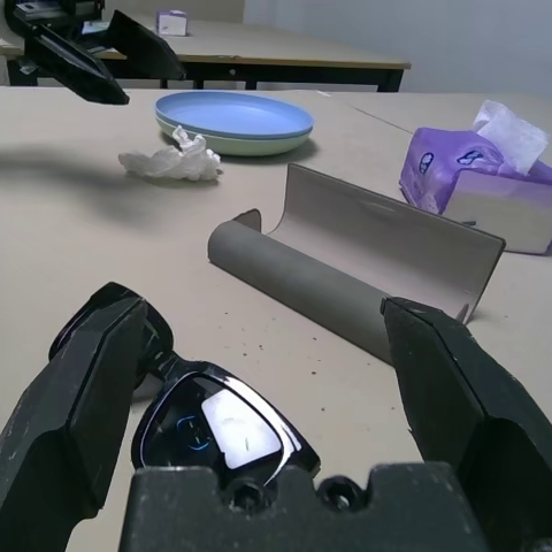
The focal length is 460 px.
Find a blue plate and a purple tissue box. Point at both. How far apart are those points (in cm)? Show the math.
Blue plate: at (221, 114), depth: about 59.0 cm
Purple tissue box: at (457, 177), depth: about 34.0 cm
Difference in the image plane: about 22.3 cm
Depth difference = 59.0 - 34.0 = 25.0 cm
Distance = sqrt(difference in the image plane^2 + depth difference^2) = sqrt(22.3^2 + 25.0^2) = 33.5 cm
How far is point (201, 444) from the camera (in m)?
0.16
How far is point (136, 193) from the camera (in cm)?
37.8
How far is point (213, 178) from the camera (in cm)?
42.7
